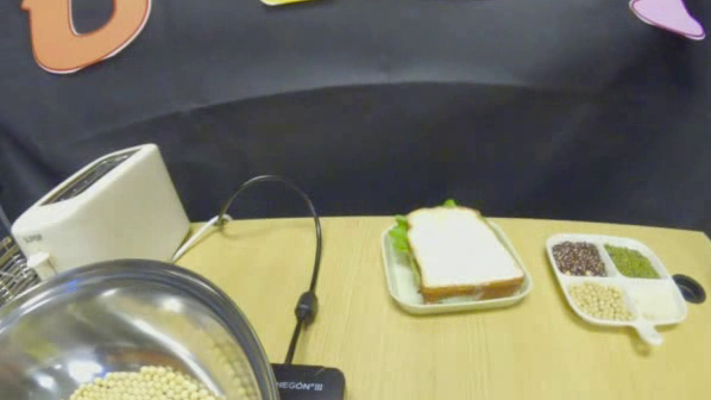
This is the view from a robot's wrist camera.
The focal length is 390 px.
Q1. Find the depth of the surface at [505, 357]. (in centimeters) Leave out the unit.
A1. 28.2

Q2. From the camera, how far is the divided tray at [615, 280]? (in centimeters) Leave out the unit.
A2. 34.5

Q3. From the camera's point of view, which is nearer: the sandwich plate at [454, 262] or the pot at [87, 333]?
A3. pot

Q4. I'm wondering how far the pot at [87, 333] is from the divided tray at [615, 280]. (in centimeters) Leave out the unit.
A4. 49.3

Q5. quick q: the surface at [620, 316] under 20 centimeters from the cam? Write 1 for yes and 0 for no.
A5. 0

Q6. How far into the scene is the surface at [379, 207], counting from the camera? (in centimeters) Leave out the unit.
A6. 63.6

